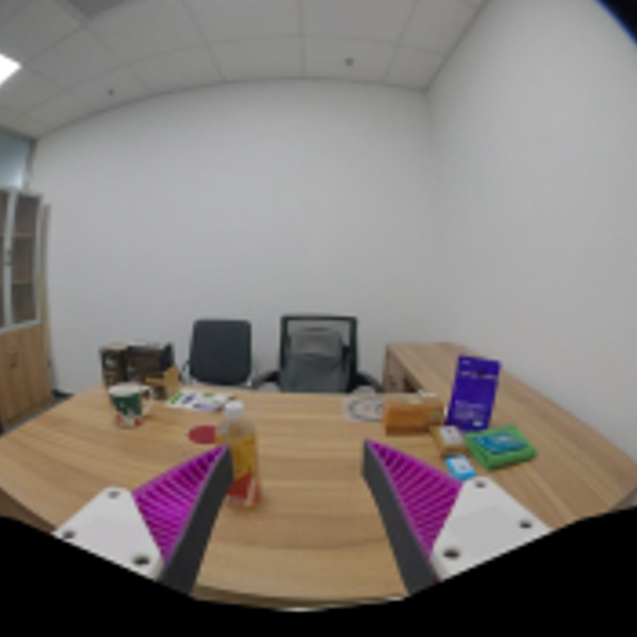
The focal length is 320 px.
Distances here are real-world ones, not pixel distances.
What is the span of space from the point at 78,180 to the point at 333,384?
2.54 meters

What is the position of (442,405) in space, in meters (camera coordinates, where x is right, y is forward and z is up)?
(0.310, 0.730, -0.215)

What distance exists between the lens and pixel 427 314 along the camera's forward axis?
6.803 feet

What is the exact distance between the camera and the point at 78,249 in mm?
1934

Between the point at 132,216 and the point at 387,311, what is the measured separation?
1.92 meters

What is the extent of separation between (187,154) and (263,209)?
0.72 meters

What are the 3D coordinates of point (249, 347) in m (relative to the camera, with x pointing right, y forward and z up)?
(-0.396, 1.793, -0.167)

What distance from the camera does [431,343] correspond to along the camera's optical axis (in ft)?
5.80

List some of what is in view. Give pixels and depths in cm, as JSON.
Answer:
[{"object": "purple box", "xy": [475, 391], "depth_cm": 72.0}, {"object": "small orange bottle", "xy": [245, 464], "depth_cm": 42.9}, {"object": "mug", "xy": [129, 402], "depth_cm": 65.2}, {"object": "wooden table", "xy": [293, 544], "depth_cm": 37.8}]

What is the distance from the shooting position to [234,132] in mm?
1890

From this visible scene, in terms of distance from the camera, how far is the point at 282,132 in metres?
1.90

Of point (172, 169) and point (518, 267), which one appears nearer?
point (518, 267)

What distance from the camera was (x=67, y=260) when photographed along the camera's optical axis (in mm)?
1940

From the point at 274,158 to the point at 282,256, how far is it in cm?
68.2

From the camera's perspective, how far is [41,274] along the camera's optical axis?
6.253 ft

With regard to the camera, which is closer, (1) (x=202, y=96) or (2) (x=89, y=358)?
(1) (x=202, y=96)

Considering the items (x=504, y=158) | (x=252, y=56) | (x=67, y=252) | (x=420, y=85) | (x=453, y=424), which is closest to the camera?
(x=453, y=424)

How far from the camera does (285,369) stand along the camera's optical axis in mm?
1564
